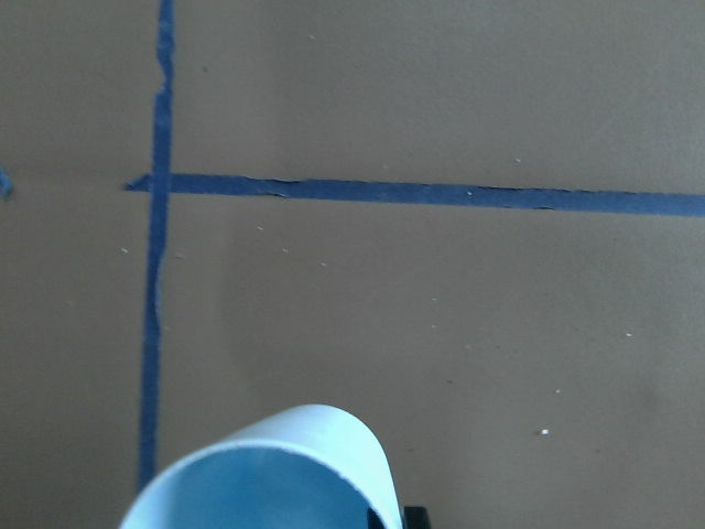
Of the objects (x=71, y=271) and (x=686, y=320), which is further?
(x=71, y=271)

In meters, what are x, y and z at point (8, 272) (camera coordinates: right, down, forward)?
(-0.183, 0.005, 0.269)

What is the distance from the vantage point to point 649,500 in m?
0.241

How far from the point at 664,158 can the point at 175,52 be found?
9.63 inches

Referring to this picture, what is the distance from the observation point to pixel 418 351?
0.819 feet

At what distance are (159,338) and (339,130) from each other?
0.460 feet

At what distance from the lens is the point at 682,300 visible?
0.783ft

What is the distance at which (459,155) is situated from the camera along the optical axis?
247 mm

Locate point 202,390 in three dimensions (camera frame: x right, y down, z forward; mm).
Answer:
(-77, 65, 260)

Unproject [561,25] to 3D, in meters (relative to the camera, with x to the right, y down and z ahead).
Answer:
(0.099, -0.113, 0.242)

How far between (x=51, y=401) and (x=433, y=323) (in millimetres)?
204

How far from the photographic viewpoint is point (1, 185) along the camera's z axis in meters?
0.269

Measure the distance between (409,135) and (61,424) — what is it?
23.4 cm

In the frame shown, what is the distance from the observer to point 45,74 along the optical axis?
0.871ft

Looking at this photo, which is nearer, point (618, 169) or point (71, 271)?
point (618, 169)

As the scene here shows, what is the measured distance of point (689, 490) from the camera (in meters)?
0.239

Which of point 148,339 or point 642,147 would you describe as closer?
point 642,147

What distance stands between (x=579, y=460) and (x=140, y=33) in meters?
0.304

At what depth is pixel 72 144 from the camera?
0.868 feet

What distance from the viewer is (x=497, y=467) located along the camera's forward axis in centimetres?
24.6

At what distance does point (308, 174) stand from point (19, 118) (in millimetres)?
158
